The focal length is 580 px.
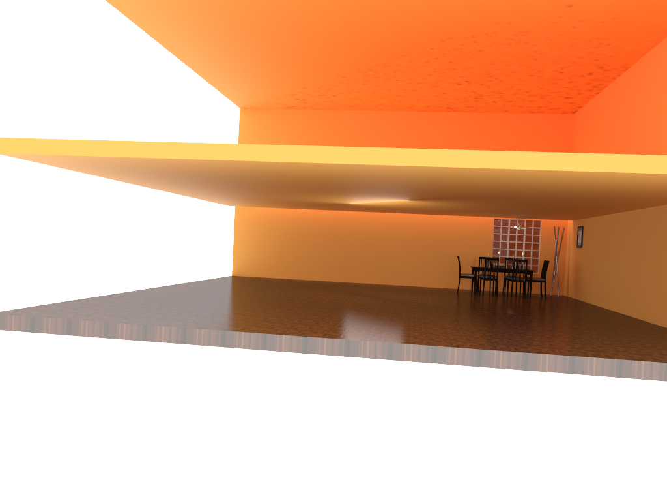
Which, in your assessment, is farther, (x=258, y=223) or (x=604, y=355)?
(x=258, y=223)

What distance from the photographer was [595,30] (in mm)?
8342

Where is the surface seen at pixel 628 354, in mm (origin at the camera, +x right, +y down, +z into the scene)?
(2861, 1008, 5607)

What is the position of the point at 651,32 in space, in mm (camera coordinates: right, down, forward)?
(4583, -3135, 8336)

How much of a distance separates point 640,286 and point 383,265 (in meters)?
6.15

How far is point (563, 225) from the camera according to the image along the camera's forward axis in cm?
1341

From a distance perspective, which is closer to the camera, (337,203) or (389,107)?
(337,203)

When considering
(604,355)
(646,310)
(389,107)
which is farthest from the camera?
(389,107)

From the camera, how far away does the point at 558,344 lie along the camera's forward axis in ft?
19.8

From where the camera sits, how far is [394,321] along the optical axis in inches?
285

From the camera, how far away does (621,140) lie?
10124mm

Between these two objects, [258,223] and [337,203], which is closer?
[337,203]

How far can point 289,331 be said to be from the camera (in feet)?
19.7

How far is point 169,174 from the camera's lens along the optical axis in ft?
24.4

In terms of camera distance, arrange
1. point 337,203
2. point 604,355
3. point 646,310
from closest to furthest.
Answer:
point 604,355 → point 646,310 → point 337,203

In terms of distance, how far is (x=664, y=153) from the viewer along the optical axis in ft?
27.4

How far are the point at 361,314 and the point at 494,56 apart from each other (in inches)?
200

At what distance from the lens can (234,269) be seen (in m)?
14.5

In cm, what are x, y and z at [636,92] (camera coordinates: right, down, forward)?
(501, -260, 954)

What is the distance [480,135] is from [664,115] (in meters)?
5.48

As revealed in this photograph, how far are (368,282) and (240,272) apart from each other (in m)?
3.23

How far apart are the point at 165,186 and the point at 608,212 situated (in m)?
7.65

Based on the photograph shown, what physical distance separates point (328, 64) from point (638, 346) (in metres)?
7.07
